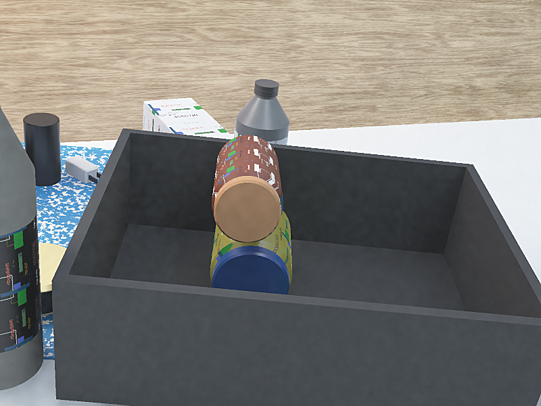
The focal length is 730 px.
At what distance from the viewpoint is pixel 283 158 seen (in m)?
0.822

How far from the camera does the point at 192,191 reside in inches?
33.13

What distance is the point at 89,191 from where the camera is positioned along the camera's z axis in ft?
3.038

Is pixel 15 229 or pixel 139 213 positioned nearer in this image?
pixel 15 229

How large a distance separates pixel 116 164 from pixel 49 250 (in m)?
0.110

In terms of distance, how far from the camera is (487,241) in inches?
28.98

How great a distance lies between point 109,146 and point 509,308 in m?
0.624

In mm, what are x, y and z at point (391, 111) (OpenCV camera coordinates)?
(241, -182, 1445)

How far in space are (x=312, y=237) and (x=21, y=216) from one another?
40.1 centimetres

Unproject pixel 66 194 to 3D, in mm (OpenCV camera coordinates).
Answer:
(-256, -11, 913)

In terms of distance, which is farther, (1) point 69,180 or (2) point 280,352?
(1) point 69,180

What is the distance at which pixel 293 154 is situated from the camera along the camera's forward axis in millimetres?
819

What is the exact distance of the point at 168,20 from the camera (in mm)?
1188

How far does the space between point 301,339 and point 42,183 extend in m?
0.484

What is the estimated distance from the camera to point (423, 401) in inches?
23.95

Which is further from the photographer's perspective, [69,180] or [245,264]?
[69,180]

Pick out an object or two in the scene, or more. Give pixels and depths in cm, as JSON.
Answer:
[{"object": "cylinder", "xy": [43, 147], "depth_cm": 89.9}, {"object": "jar", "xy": [247, 189], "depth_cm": 64.1}, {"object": "charger", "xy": [82, 170], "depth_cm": 93.5}]

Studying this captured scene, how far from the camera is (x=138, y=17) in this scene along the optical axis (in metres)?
1.168
